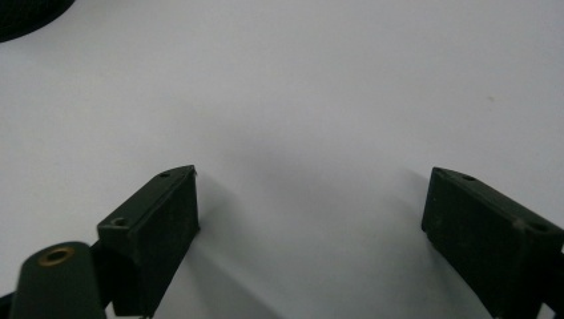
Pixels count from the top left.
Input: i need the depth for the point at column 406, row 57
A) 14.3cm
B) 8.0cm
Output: A) 14.3cm
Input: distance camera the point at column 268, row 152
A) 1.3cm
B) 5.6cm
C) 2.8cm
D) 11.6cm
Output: D) 11.6cm
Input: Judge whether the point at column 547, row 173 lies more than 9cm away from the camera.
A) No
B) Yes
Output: B) Yes
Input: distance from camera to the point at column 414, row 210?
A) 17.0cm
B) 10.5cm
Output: B) 10.5cm
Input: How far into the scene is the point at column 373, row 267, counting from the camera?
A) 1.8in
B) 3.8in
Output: B) 3.8in
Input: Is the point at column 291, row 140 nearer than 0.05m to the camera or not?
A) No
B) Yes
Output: A) No
